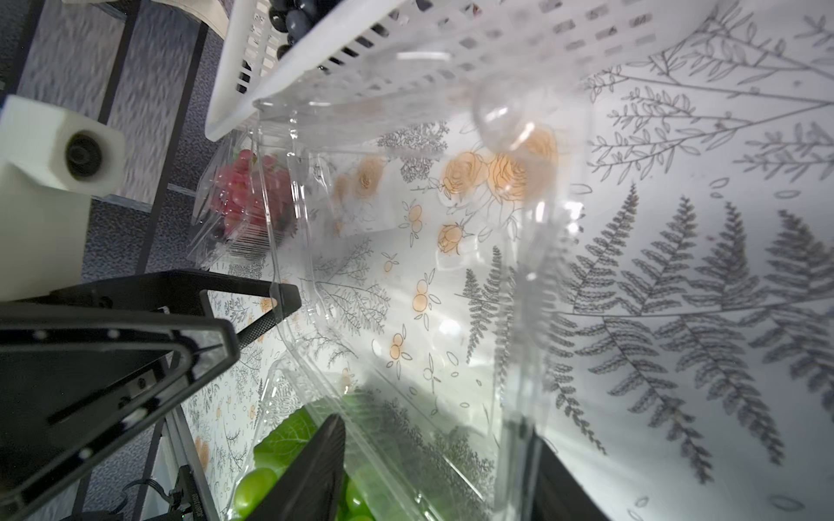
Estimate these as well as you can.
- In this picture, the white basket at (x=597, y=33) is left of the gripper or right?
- Right
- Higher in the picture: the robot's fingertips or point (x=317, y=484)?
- The robot's fingertips
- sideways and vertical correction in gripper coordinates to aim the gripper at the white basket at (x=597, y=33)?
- Right by 66 millimetres / up by 111 millimetres
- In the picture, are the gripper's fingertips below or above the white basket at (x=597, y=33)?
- Below
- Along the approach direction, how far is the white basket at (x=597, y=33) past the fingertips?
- 72 millimetres
